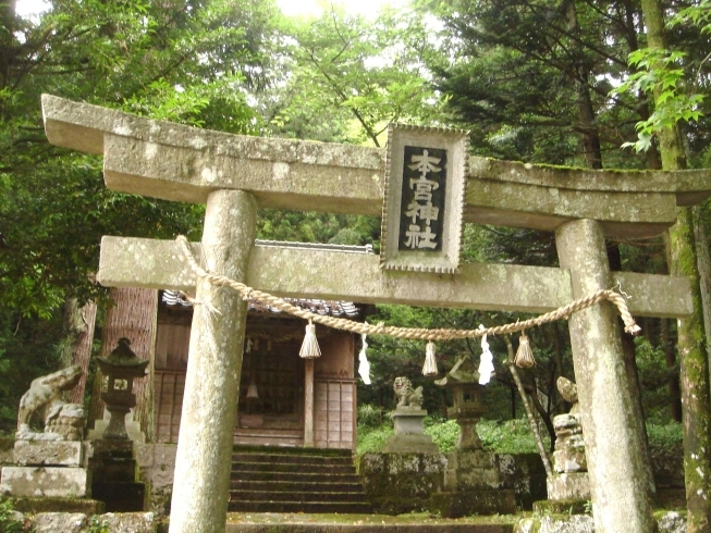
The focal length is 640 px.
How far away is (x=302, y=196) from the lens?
5.14 meters

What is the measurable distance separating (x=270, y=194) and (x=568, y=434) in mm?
4691

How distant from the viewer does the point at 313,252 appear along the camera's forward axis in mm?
5109

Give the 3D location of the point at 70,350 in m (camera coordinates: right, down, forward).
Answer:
(-6.42, 1.90, 14.49)

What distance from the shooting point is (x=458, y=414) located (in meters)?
11.1

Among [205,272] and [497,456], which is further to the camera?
[497,456]

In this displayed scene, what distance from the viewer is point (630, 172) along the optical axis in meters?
5.73

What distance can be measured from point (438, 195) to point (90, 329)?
11394 mm

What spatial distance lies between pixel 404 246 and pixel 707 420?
13.7ft

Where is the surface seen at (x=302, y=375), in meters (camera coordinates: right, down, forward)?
(-1.46, 3.00, 17.64)

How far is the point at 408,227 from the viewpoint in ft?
17.1

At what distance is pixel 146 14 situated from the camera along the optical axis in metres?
9.88

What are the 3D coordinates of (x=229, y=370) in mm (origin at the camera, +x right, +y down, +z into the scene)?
(-910, 749, 4641)

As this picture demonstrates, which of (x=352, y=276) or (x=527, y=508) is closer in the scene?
(x=352, y=276)

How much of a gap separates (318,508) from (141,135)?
8387 mm

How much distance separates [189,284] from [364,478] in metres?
7.67

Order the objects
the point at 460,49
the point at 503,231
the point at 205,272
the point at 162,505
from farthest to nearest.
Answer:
1. the point at 460,49
2. the point at 503,231
3. the point at 162,505
4. the point at 205,272

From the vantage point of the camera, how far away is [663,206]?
5.79 metres

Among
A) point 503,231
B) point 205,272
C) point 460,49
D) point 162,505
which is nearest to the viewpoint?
point 205,272

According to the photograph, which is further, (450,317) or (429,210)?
(450,317)

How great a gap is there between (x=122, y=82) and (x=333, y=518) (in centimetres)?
736

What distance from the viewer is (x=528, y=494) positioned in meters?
10.7

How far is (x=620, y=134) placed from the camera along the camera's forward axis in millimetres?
11039
